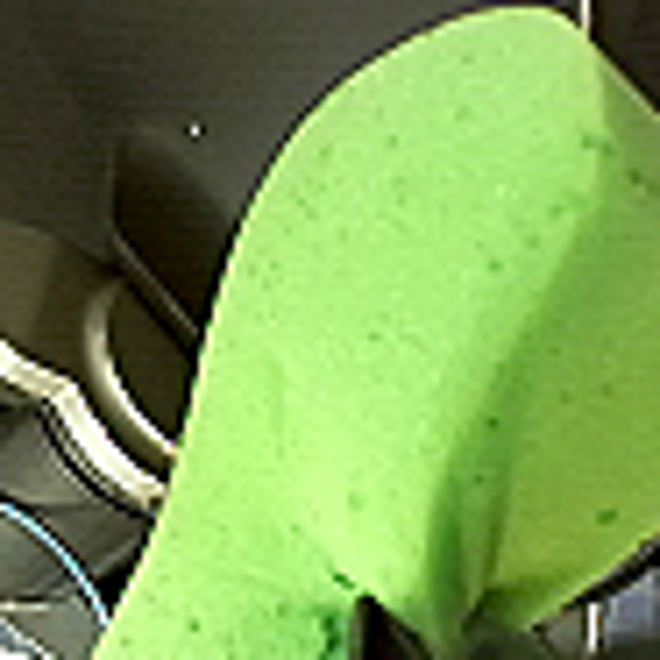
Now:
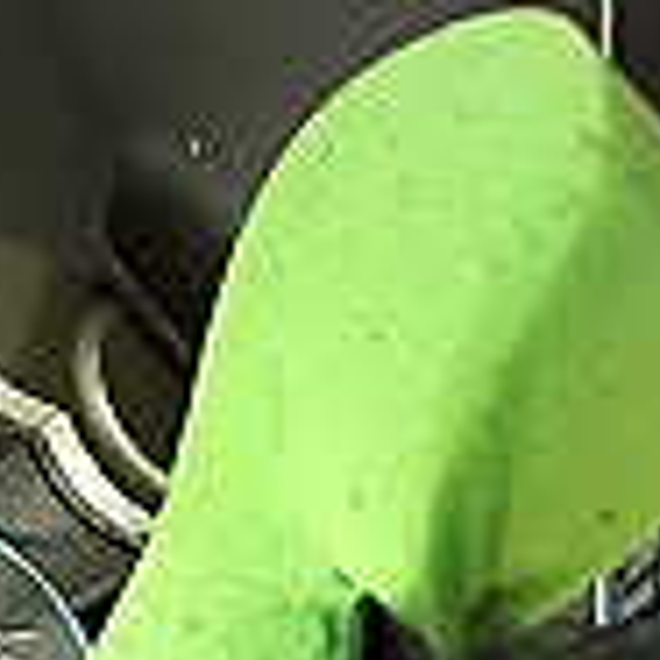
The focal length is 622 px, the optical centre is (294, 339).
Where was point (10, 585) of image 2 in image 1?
[27, 556]
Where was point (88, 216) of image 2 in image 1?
[94, 202]
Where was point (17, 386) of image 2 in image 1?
[30, 358]
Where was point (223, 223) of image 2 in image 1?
[225, 205]
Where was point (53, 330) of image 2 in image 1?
[62, 307]
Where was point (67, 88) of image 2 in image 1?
[71, 78]
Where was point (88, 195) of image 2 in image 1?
[94, 181]
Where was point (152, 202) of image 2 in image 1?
[155, 185]
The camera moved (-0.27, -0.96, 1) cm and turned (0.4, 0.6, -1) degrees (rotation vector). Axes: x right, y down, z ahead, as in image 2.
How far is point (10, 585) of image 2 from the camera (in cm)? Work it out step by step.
Same point in image 1: (27, 556)
Lens distortion: small
With the camera's turn undone = (27, 556) rotated by (-0.4, -0.6, 1) degrees = (15, 557)
Parallax in y = 557 - 585 = -28 px
Pixels from centre = 557 - 339 = 218 px
Depth = (focal length * move down - pixels from centre * move ahead) / parallax = (622 * (-0.96) - 218 * 1) / (-28) = (-597.12 - 218) / (-28) = -815.12 / (-28) = 29.1 cm
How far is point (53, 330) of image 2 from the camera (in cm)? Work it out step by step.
Same point in image 1: (62, 307)
Lens distortion: small
With the camera's turn undone = (62, 307) rotated by (-0.4, -0.6, 1) degrees = (55, 307)
Parallax in y = 307 - 330 = -23 px
Pixels from centre = 307 - 339 = -32 px
Depth = (focal length * move down - pixels from centre * move ahead) / parallax = (622 * (-0.96) - (-32) * 1) / (-23) = (-597.12 - (-32)) / (-23) = -565.12 / (-23) = 24.6 cm
